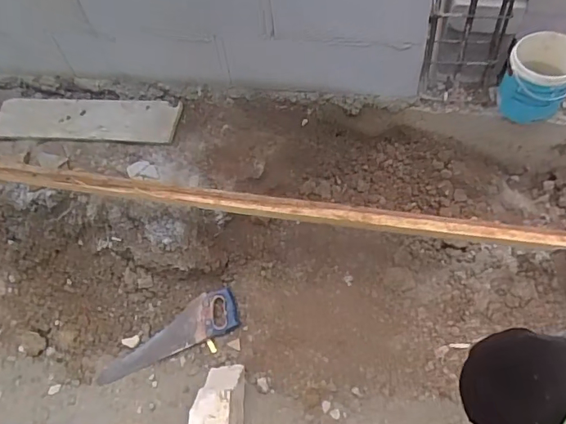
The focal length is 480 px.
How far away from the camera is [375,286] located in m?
1.366

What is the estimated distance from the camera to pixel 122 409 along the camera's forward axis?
4.334 ft

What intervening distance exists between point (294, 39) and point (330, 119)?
0.985 feet

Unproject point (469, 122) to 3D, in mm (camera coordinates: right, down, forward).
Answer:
(570, -275, 1496)

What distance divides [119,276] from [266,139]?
62.2cm

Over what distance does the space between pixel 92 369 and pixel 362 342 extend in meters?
0.792

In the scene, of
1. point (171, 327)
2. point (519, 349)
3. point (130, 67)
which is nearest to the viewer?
point (519, 349)

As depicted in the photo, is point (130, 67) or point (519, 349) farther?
point (130, 67)

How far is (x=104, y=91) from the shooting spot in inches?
63.89

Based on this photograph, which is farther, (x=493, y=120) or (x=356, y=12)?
(x=493, y=120)

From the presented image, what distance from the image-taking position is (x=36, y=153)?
153.7 cm

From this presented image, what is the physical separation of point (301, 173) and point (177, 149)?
39.7cm

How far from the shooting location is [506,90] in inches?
55.54

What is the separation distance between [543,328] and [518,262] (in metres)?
0.186

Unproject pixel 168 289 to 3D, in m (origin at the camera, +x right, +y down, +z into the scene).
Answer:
(-0.349, 0.234, 1.434)

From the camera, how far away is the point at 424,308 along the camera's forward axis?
1327 mm

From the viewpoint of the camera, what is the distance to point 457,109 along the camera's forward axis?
1.462m

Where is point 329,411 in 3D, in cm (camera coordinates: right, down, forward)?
(12.0, 52.6, 127.2)

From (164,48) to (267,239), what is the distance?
2.226ft

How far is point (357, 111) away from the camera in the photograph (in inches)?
59.64

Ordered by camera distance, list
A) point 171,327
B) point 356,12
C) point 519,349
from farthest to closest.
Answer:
point 171,327 → point 356,12 → point 519,349

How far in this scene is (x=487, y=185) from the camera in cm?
153.4
